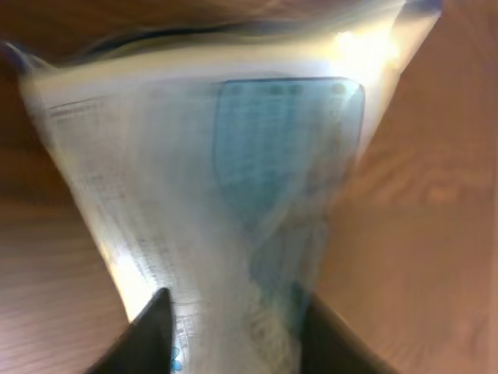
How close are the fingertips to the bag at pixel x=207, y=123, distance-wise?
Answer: ~0.100 m
